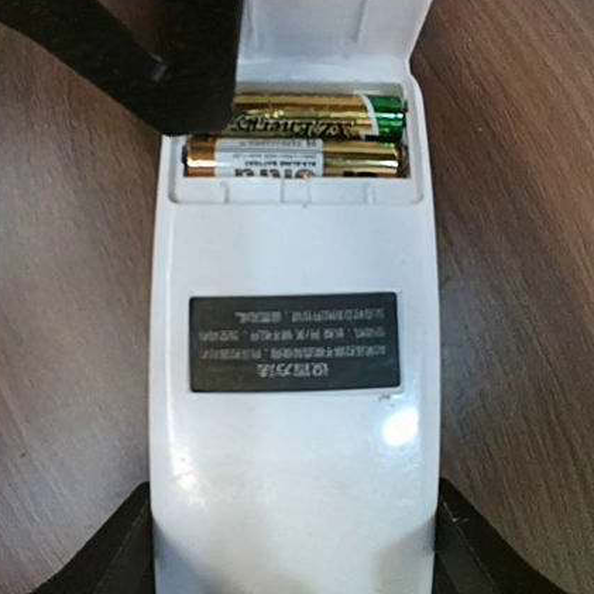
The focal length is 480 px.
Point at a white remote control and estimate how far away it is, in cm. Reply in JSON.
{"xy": [292, 383], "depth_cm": 8.0}
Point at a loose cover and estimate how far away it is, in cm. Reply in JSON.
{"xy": [342, 9], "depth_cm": 8.7}
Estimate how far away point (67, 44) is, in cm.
6.6
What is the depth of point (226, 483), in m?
0.077
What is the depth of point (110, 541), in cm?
6.9
